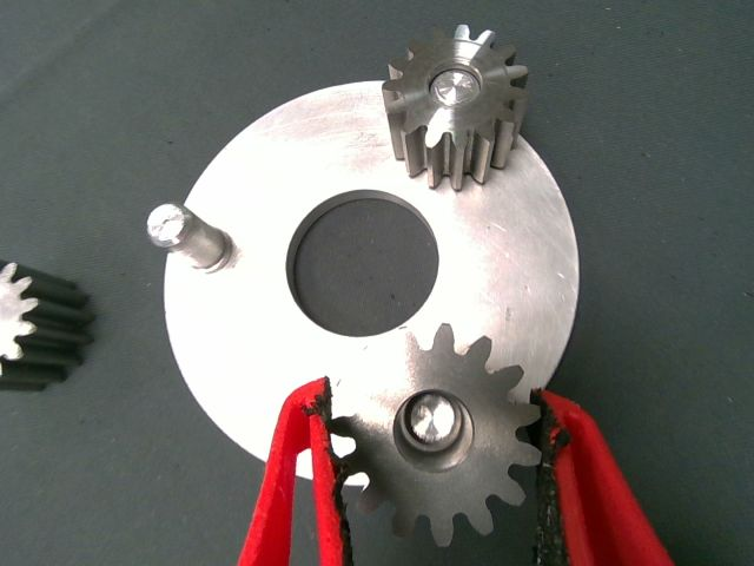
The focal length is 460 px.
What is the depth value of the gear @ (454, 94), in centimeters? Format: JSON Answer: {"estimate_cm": 12.6}
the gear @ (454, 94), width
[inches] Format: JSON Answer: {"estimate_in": 1.5}
